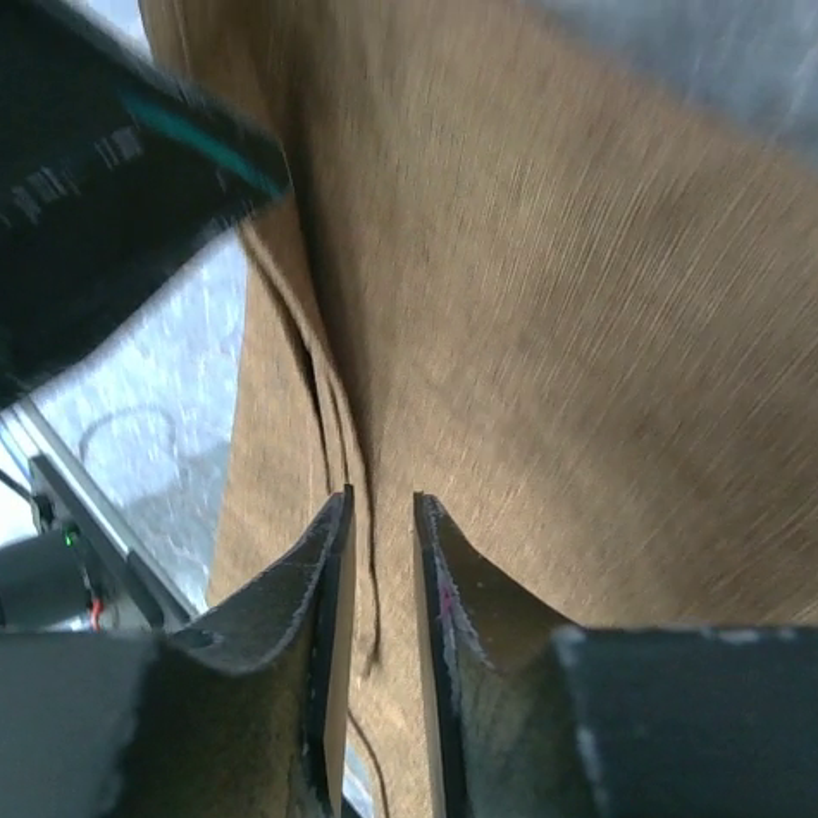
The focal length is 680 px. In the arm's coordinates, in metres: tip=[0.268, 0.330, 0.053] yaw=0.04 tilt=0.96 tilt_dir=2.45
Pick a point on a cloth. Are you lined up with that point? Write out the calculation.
Cloth: at (546, 302)
Going straight down, the gripper lands at: (483, 469)
Offset right in the picture ≈ 0.018 m
Offset up in the picture ≈ 0.043 m
Picture right, in the arm's axes = (cos(yaw), sin(yaw)) = (cos(0.04), sin(0.04)) = (0.999, 0.040)
Picture up, in the arm's axes = (-sin(yaw), cos(yaw)) = (-0.040, 0.999)
Move = offset right × picture right + offset up × picture up = 0.018 × (0.999, 0.040) + 0.043 × (-0.040, 0.999) = (0.016, 0.044) m
Target = tip + move = (0.268, 0.330) + (0.016, 0.044) = (0.284, 0.374) m
Length of the move = √(0.016² + 0.044²) = 0.047 m
Lined up (within 0.02 m)? 0.047 ≥ 0.02, so no
